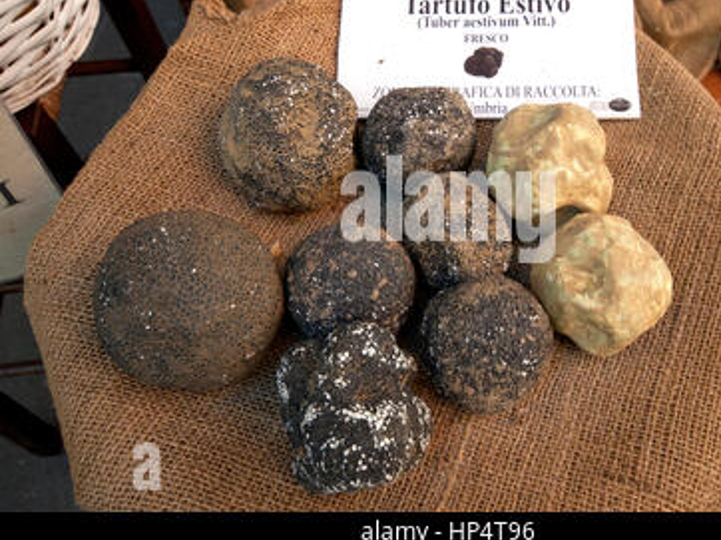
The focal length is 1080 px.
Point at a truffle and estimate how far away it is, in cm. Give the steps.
Location: (186, 299)
Endpoints: (94, 303), (281, 297)
Apparent size = √((281 − 94)² + (303 − 297)²) = 187 px
Actual size ≈ 8.2 cm
Depth = focal length × actual size ÷ apparent size = 1080 × 8.2 ÷ 187 = 47.4 cm
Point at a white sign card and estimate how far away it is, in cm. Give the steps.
Location: (492, 48)
Endpoints: (341, 40), (632, 52)
Apparent size = √((632 − 341)² + (52 − 40)²) = 291 px
Actual size ≈ 16.0 cm
Depth = focal length × actual size ÷ apparent size = 1080 × 16.0 ÷ 291 = 59.4 cm
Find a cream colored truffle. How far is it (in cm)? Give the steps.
Location: (602, 283)
Endpoints: (568, 222), (632, 341)
Apparent size = √((632 − 568)² + (341 − 222)²) = 135 px
Actual size ≈ 6.3 cm
Depth = focal length × actual size ÷ apparent size = 1080 × 6.3 ÷ 135 = 50.4 cm
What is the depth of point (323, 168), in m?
0.522
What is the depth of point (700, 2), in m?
0.727
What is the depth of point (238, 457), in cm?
48.6
